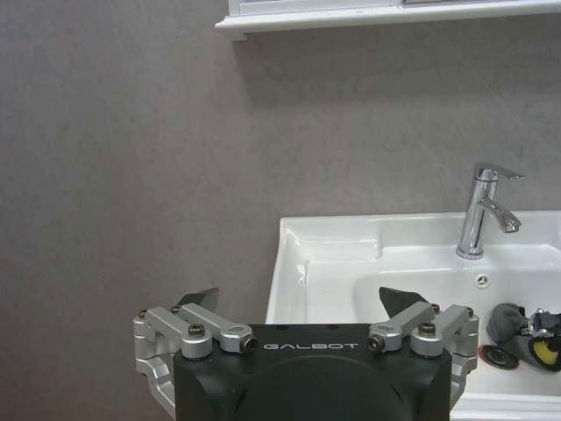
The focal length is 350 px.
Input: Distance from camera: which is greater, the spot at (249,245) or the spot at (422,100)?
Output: spot at (249,245)
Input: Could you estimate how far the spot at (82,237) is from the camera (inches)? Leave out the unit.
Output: 32.8
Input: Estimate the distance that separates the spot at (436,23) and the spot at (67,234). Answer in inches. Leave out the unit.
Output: 36.4
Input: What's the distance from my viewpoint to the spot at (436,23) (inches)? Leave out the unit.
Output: 24.6
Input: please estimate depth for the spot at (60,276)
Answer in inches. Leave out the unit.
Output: 34.6
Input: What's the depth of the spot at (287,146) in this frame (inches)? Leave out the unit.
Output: 28.5
